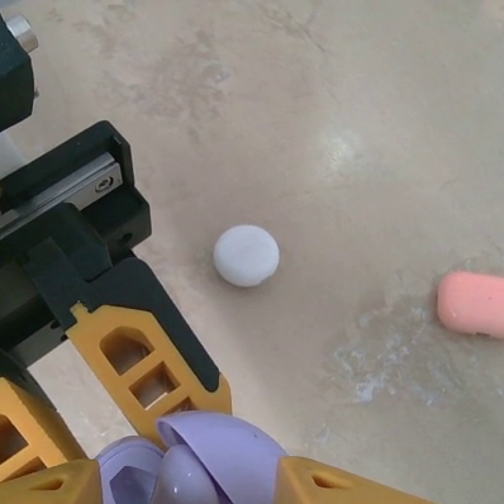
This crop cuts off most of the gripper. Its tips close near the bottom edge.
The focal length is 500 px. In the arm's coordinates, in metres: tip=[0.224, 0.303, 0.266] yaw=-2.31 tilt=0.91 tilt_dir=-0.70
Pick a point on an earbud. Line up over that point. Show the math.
Earbud: at (182, 495)
Spot straight below the gripper: (190, 482)
Error right in the picture ≈ -0.001 m
Error up in the picture ≈ -0.001 m
Picture right, in the arm's axes = (cos(yaw), sin(yaw)) = (cos(-2.31), sin(-2.31)) = (-0.674, -0.739)
Picture up, in the arm's axes = (-sin(yaw), cos(yaw)) = (0.739, -0.674)
Move = error right · picture right + error up · picture up = -0.001 · (-0.674, -0.739) + (-0.001) · (0.739, -0.674) = (0.000, 0.001) m
New position = tip + move = (0.224, 0.303) + (0.000, 0.001) = (0.224, 0.304) m
Length of the move = √(0.000² + 0.001²) = 0.001 m
Lined up before the move (within 0.02 m)? 0.001 < 0.02, so yes
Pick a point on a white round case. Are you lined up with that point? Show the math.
White round case: at (245, 255)
Spot straight below the gripper: (190, 482)
Error right in the picture ≈ 0.028 m
Error up in the picture ≈ 0.183 m
Picture right, in the arm's axes = (cos(yaw), sin(yaw)) = (cos(-2.31), sin(-2.31)) = (-0.674, -0.739)
Picture up, in the arm's axes = (-sin(yaw), cos(yaw)) = (0.739, -0.674)
Move = error right · picture right + error up · picture up = 0.028 · (-0.674, -0.739) + 0.183 · (0.739, -0.674) = (0.116, -0.144) m
New position = tip + move = (0.224, 0.303) + (0.116, -0.144) = (0.340, 0.159) m
Length of the move = √(0.116² + (-0.144)²) = 0.185 m
Lined up (within 0.02 m)? 0.185 ≥ 0.02, so no
